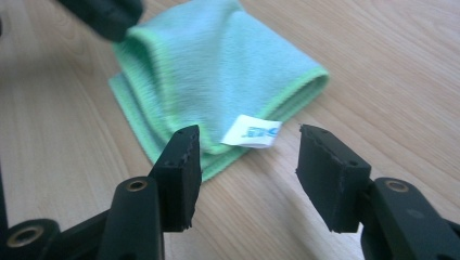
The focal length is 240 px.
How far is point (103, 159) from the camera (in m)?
0.18
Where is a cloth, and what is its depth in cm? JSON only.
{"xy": [217, 65], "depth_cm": 16.3}
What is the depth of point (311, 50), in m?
0.19
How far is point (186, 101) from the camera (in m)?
0.15
